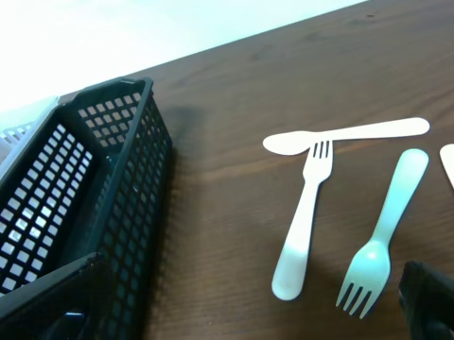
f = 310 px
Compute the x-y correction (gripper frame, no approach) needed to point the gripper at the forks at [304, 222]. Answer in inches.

1.6 inches to the right, 3.1 inches down

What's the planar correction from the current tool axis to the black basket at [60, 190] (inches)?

8.2 inches to the left, 3.3 inches down

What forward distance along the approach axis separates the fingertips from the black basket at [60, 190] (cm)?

21.1 centimetres

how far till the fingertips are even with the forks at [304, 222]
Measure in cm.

14.6 centimetres

